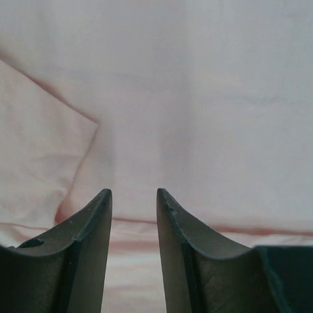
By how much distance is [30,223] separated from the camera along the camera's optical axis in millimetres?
215

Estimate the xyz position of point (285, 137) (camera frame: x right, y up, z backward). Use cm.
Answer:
(12.7, 1.9, -25.9)

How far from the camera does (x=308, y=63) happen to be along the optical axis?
0.255 m

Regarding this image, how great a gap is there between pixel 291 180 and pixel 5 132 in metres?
0.273

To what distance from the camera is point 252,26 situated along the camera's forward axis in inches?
9.40

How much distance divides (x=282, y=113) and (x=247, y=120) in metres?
0.038

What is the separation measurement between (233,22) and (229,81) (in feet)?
0.171

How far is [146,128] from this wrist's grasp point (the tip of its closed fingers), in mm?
93

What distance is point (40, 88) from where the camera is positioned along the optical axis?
206mm

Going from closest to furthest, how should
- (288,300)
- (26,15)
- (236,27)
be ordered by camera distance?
(288,300) → (26,15) → (236,27)

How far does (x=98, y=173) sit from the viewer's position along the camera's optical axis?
0.224 m

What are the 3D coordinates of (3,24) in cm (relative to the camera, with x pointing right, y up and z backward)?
(-12.2, 10.5, -19.5)

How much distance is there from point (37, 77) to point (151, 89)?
9.6 centimetres

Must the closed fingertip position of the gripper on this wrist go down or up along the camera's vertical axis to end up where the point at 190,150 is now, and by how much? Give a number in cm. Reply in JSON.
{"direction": "up", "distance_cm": 2.7}

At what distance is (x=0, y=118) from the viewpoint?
0.202 m

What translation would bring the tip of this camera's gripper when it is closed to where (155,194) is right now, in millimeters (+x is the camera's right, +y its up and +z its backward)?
(12, -13, -88)

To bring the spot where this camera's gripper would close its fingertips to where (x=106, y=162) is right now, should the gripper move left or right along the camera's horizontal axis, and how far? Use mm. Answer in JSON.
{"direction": "left", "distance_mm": 31}

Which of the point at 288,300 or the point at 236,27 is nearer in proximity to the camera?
the point at 288,300

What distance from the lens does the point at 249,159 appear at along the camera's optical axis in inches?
9.96

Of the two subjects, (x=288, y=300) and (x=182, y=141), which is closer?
(x=288, y=300)

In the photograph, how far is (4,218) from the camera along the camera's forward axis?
210 millimetres

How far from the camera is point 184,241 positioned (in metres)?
0.076

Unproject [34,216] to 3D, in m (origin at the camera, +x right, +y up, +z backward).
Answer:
(-0.106, -0.053, -0.215)

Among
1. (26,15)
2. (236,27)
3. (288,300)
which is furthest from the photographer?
(236,27)

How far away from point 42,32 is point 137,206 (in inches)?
6.64

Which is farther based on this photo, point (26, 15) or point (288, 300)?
point (26, 15)
